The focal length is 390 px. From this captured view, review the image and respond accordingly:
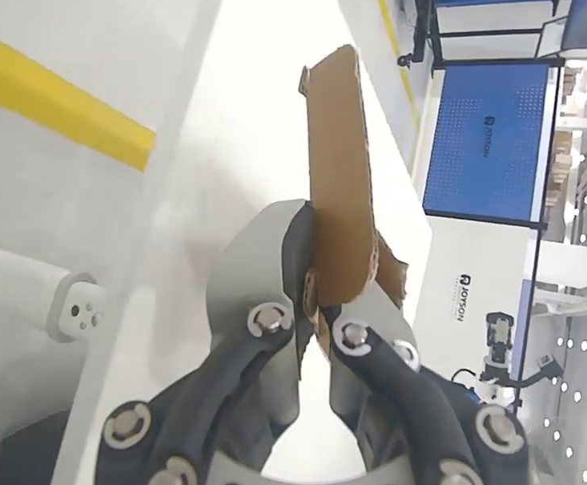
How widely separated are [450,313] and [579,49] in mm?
2121

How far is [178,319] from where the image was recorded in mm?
201

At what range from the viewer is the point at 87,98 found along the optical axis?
0.749 m

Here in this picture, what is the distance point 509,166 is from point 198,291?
358.5 cm

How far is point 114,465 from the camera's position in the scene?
0.221 feet

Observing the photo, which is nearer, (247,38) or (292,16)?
(247,38)

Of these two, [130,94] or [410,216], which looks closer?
[410,216]

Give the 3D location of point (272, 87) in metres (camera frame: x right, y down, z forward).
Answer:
(-0.013, -0.099, 0.243)

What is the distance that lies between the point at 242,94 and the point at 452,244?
340.7cm

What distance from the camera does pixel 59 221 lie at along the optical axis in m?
0.734

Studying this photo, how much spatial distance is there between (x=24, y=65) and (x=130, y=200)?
321mm

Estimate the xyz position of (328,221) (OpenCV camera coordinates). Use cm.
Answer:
(1.1, -0.7, 12.0)

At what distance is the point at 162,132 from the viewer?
188mm

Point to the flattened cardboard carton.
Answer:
[339, 157]

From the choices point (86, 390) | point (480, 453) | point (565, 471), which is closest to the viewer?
point (480, 453)

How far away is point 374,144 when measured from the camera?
455 millimetres

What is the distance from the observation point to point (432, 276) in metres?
3.336

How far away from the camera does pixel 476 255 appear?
3.199 metres
